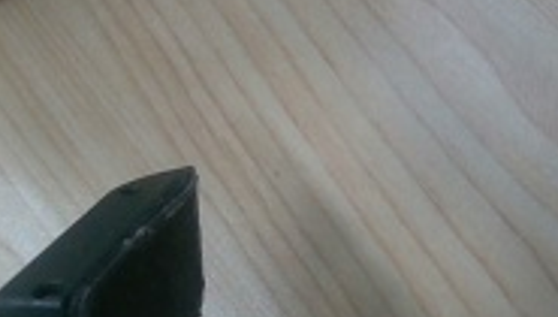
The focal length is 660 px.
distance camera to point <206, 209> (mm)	146
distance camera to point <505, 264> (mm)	127
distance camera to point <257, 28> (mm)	160
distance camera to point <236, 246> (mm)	142
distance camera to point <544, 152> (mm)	133
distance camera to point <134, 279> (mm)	79
